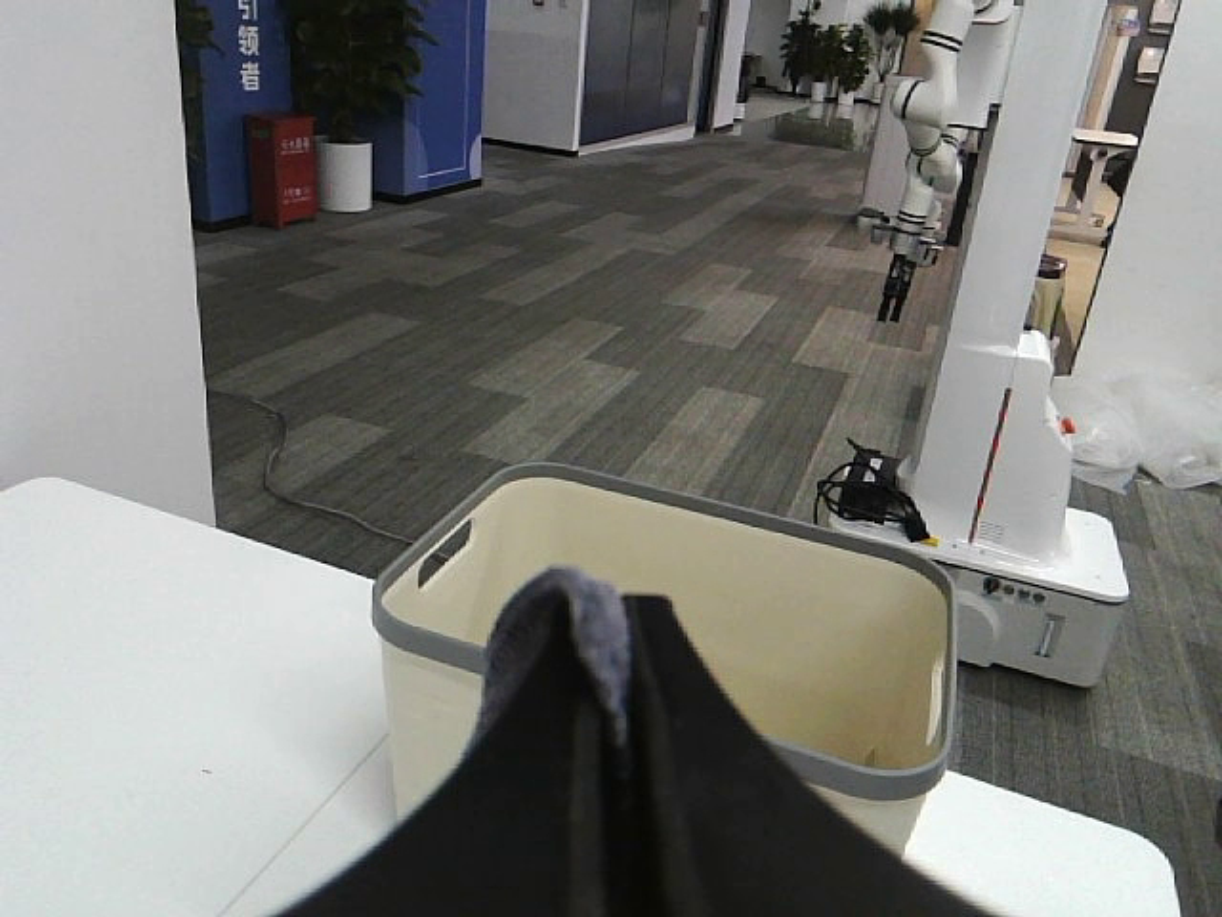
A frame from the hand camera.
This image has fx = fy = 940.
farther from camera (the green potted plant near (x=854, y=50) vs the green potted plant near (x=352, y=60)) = green potted plant near (x=854, y=50)
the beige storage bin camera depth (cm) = 73
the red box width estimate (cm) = 36
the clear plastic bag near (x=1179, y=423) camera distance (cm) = 325
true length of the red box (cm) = 57
